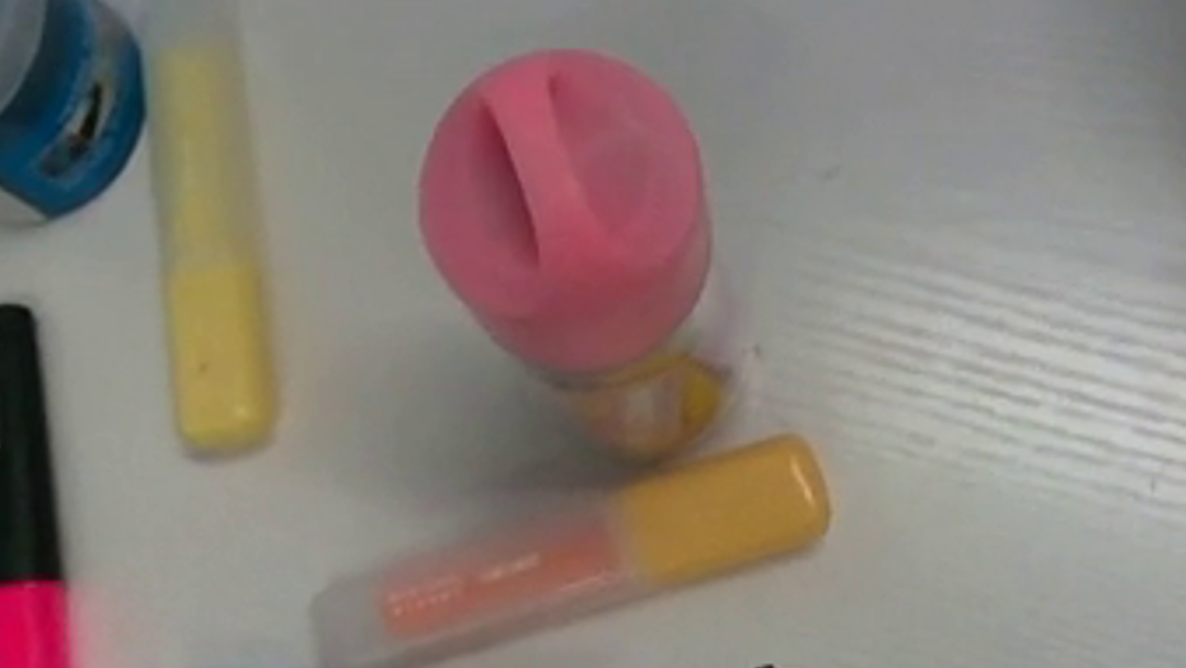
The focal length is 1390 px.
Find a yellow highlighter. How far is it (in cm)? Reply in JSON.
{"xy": [197, 71], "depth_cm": 34.0}
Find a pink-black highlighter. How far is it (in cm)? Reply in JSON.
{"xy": [1, 452], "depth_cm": 34.1}
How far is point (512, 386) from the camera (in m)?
0.32
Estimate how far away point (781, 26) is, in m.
0.31
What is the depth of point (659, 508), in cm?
29.5
